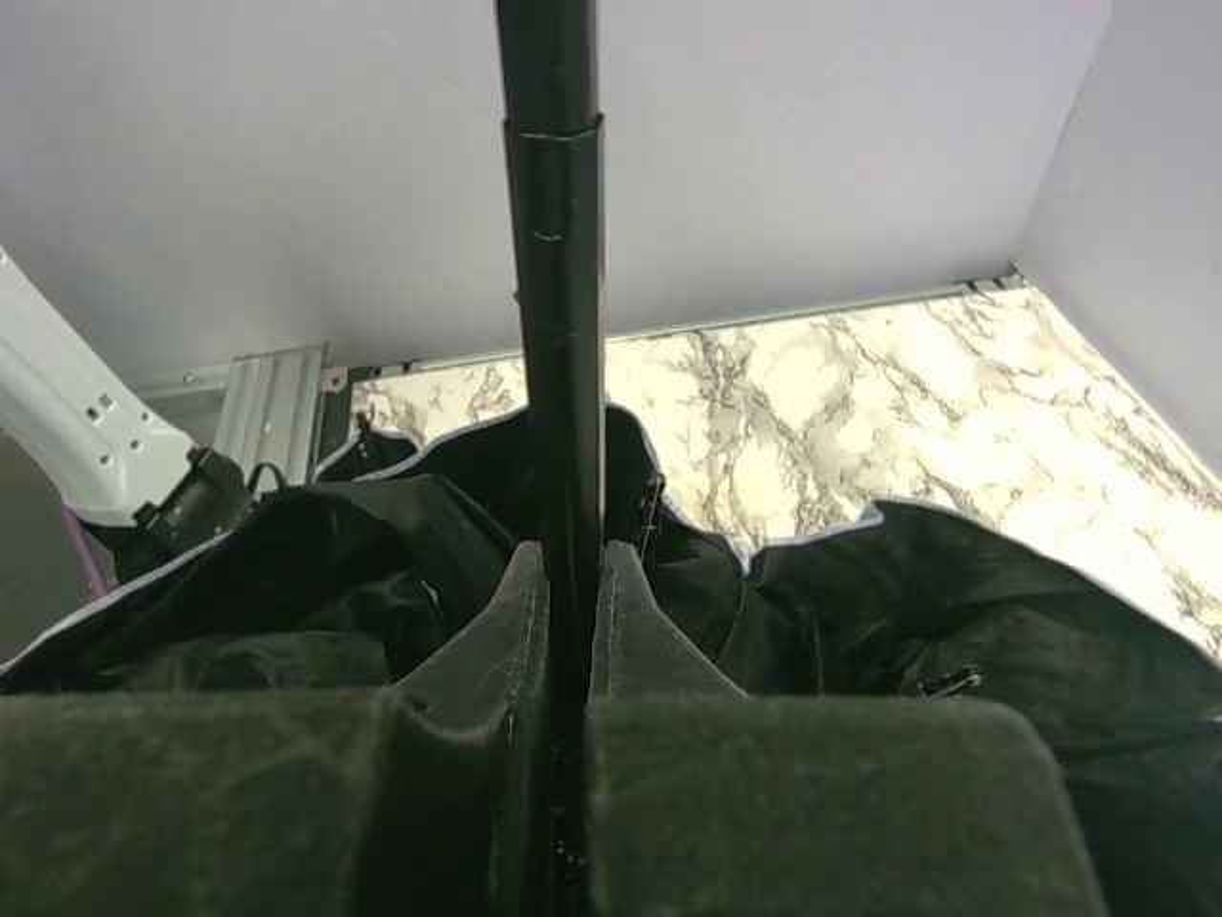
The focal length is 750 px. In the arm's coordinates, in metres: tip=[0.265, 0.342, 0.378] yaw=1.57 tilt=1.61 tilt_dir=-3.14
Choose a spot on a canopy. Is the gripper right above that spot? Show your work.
Canopy: pixel (287, 554)
Where the gripper would land: below the picture
Error right in the picture ≈ -0.085 m
Error up in the picture ≈ 0.033 m
Picture right, in the arm's axes = (cos(yaw), sin(yaw)) = (cos(1.57), sin(1.57)) = (0.001, 1.000)
Picture up, in the arm's axes = (-sin(yaw), cos(yaw)) = (-1.000, 0.001)
Move = error right × picture right + error up × picture up = -0.085 × (0.001, 1.000) + 0.033 × (-1.000, 0.001) = (-0.033, -0.085) m
Target = tip + move = (0.265, 0.342) + (-0.033, -0.085) = (0.232, 0.257) m
Distance to move = √((-0.033)² + (-0.085)²) = 0.091 m
Lined up (within 0.02 m)? 0.091 ≥ 0.02, so no
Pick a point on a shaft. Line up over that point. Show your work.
Shaft: pixel (554, 287)
Where the gripper would land: below the picture
Error right in the picture ≈ 0.002 m
Error up in the picture ≈ -0.023 m (measured in the arm's xy plane; from this camera angle, the point appears above the landing spot)
Picture right, in the arm's axes = (cos(yaw), sin(yaw)) = (cos(1.57), sin(1.57)) = (0.001, 1.000)
Picture up, in the arm's axes = (-sin(yaw), cos(yaw)) = (-1.000, 0.001)
Move = error right × picture right + error up × picture up = 0.002 × (0.001, 1.000) + (-0.023) × (-1.000, 0.001) = (0.023, 0.002) m
Target = tip + move = (0.265, 0.342) + (0.023, 0.002) = (0.288, 0.344) m
Distance to move = √(0.023² + 0.002²) = 0.023 m
Lined up before the move (within 0.02 m)? 0.023 ≥ 0.02, so no
